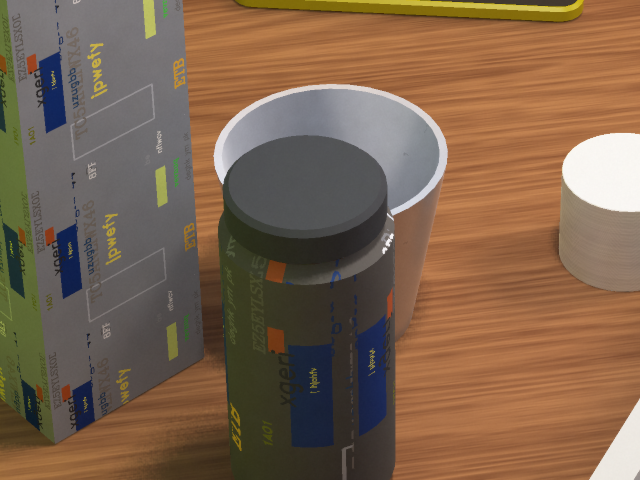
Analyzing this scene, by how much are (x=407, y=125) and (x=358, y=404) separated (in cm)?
14.3

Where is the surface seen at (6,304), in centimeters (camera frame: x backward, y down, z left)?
(-103.3, 2.3, 11.4)

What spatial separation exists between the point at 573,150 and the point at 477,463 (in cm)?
14.6

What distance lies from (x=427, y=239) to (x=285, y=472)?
0.119m

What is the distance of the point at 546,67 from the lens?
4.043 ft

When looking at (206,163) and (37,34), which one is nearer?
(37,34)

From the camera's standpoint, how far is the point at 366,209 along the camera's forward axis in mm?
945

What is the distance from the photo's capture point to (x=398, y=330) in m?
1.091

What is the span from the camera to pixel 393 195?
1.105 metres

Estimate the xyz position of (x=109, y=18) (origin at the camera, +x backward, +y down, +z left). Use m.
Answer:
(-0.965, -0.075, 0.071)

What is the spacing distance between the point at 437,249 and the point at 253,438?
168mm

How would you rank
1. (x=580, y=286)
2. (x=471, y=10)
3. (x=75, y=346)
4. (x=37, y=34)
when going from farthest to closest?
(x=471, y=10), (x=580, y=286), (x=75, y=346), (x=37, y=34)

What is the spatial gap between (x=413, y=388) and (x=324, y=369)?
11.0 centimetres

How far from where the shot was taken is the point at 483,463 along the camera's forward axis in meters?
1.043

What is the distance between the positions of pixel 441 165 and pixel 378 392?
0.105 metres

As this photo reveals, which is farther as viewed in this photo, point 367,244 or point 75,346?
point 75,346

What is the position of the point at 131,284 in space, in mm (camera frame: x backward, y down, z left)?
(-1040, 16, 69)

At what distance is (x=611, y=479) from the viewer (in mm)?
928

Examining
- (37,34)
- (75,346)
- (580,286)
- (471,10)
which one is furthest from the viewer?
(471,10)

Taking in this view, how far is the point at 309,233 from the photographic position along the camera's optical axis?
93.7 centimetres

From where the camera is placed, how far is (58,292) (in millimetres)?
1015

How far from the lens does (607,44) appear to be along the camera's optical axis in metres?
1.245

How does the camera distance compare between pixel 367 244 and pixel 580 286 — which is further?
pixel 580 286
